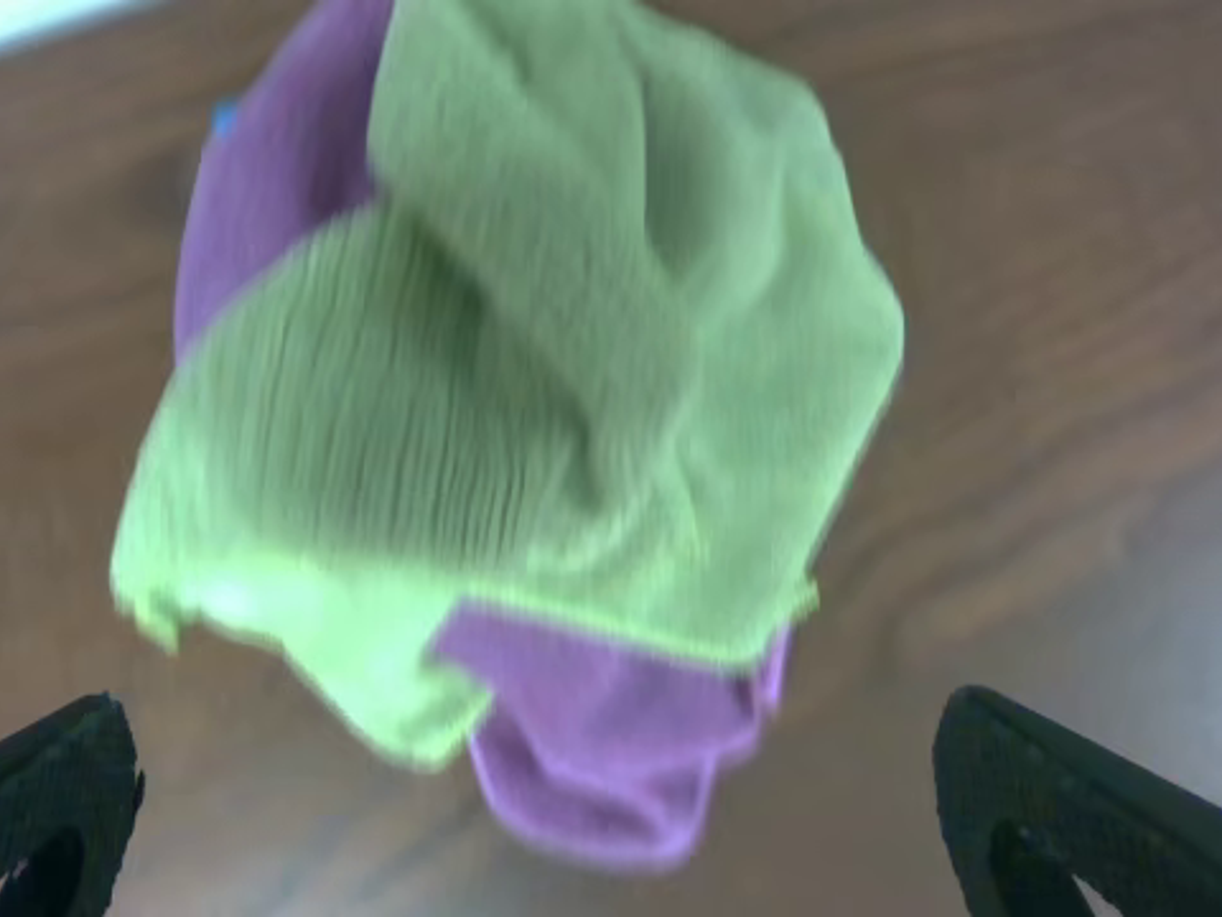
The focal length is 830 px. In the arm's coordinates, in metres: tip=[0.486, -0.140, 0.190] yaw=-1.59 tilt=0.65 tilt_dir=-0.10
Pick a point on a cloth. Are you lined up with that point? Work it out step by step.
Cloth: at (523, 406)
Where the gripper would land if it went straight down: (493, 686)
Gap right in the image ≈ 0.004 m
Gap up in the image ≈ 0.062 m
Image right, in the arm's axes = (cos(yaw), sin(yaw)) = (cos(-1.59), sin(-1.59)) = (-0.019, -1.000)
Image up, in the arm's axes = (-sin(yaw), cos(yaw)) = (1.000, -0.019)
Move = gap right × image right + gap up × image up = 0.004 × (-0.019, -1.000) + 0.062 × (1.000, -0.019) = (0.062, -0.005) m
Goal = tip + move = (0.486, -0.140) + (0.062, -0.005) = (0.548, -0.145) m
Distance to move = √(0.062² + (-0.005)²) = 0.062 m
Lined up (within 0.02 m)? 0.062 ≥ 0.02, so no
